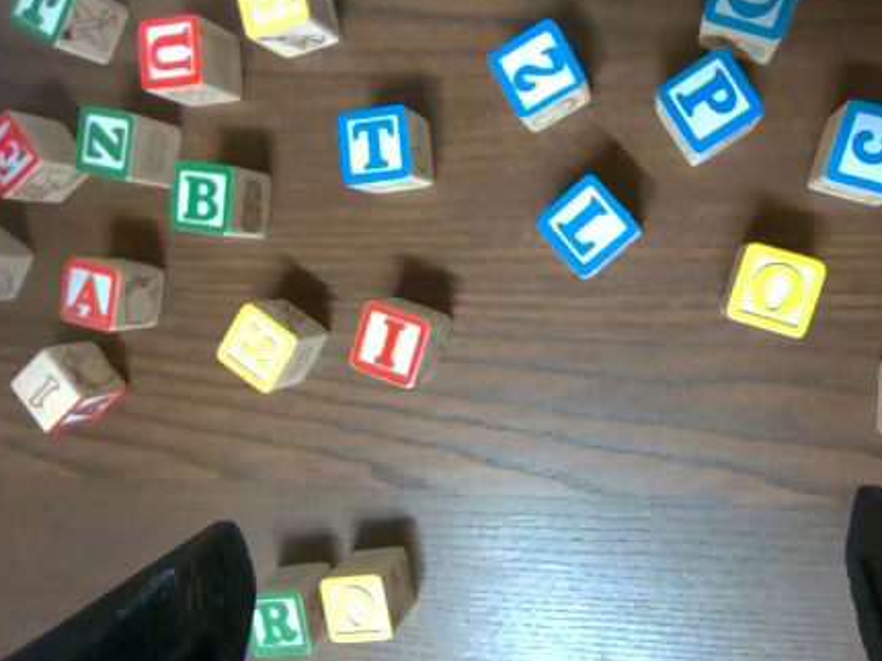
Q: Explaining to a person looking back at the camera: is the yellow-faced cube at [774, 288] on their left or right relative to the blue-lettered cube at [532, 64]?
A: left
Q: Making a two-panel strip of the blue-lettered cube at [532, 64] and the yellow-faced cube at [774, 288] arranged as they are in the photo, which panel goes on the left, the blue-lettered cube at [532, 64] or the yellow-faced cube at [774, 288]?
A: the blue-lettered cube
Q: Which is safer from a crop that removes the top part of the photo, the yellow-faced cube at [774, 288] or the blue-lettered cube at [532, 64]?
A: the yellow-faced cube
